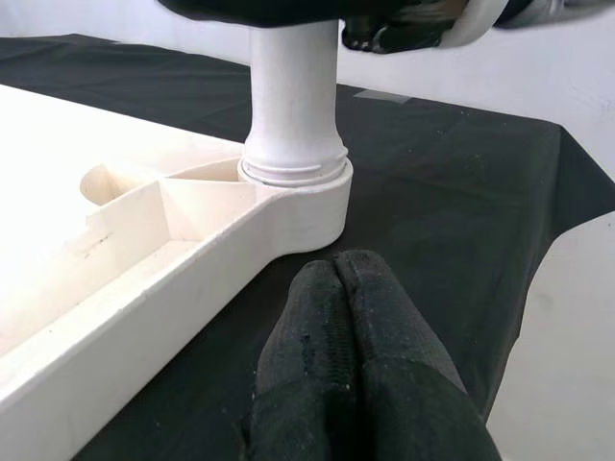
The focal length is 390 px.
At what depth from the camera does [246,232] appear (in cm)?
18.7

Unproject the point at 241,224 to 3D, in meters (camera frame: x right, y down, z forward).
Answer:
(-0.032, -0.002, 0.180)

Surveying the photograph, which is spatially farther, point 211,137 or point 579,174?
point 579,174

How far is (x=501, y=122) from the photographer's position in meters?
0.469

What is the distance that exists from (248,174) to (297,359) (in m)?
0.161

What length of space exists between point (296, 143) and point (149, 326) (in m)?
0.111

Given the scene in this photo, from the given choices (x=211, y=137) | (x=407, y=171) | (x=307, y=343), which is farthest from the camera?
(x=407, y=171)

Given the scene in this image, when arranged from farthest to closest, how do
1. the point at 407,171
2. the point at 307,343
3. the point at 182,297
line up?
1. the point at 407,171
2. the point at 182,297
3. the point at 307,343

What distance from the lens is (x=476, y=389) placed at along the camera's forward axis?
0.574 ft

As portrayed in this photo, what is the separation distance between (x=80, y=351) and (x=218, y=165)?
134 mm

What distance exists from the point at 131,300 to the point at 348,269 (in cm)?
8.3

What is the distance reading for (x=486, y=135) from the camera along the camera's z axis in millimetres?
431

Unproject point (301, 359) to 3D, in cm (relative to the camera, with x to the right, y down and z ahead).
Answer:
(-0.2, 2.1, 6.2)

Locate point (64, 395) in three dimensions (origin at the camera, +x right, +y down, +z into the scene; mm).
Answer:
(-74, 50, 116)

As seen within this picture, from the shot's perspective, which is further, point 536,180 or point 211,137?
point 536,180

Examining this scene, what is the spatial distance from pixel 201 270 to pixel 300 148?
0.269 ft

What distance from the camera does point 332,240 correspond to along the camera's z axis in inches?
9.64

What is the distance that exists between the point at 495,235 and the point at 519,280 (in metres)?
0.043

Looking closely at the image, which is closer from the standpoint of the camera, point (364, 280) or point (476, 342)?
point (364, 280)

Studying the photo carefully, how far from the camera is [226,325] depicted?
0.618 ft

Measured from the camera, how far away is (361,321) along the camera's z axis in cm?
6.9

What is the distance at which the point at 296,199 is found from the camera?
0.210 meters

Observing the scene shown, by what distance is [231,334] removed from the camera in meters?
0.184
